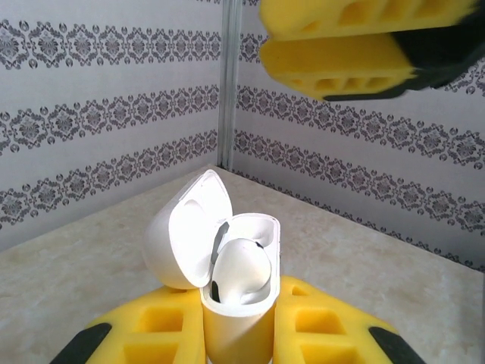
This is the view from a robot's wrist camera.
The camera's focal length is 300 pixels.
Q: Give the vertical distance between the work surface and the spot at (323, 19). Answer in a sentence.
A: Its height is 38.3 cm.
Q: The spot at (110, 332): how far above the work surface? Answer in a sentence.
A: Its height is 32.3 cm.
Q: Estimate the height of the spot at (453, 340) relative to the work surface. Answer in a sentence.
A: Its height is 0.0 cm.
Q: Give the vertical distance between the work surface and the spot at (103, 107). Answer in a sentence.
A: It's 22.0 cm up.
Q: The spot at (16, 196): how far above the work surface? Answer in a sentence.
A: It's 8.7 cm up.
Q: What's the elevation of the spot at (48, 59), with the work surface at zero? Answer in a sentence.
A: It's 31.4 cm up.
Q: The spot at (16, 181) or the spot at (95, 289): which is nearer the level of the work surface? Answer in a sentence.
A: The spot at (95, 289) is lower.
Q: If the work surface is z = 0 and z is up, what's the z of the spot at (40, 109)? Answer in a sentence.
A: It's 23.3 cm up.
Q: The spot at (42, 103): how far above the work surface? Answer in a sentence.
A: Its height is 24.2 cm.
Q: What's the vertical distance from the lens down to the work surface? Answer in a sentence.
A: It's 37.8 cm up.
